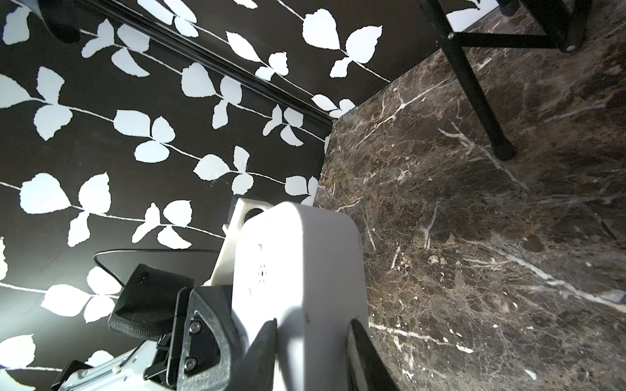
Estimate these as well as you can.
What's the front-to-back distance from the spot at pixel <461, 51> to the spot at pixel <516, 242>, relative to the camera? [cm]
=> 3.1
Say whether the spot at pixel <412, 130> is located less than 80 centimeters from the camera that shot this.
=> yes
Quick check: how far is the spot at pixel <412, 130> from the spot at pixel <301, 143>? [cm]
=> 46.5
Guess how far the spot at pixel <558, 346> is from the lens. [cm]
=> 19.0
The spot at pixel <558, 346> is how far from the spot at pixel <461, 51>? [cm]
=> 25.9
